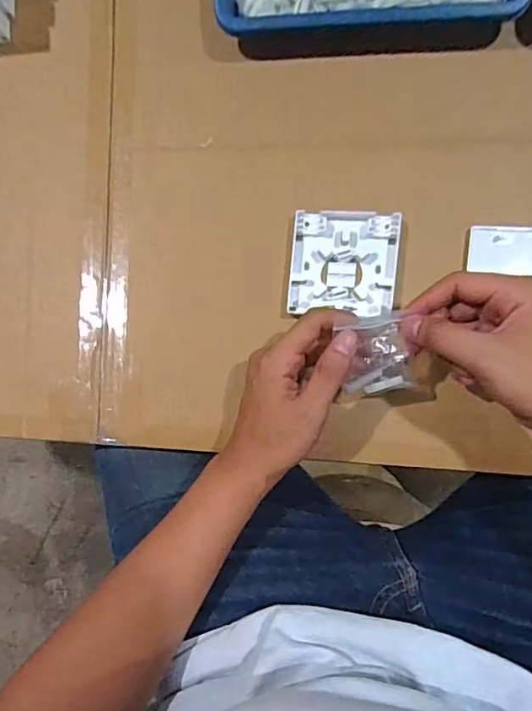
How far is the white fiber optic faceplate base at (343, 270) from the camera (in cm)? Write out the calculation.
Edges: (289, 263), (399, 263)
Actual span: about 9.3 cm
Span in pixels = 399 - 289 = 110 px
Focal length: about 520 px
Distance from the camera = focal length * actual span / span in pixels = 520 * 9.3 / 110 = 44.0 cm
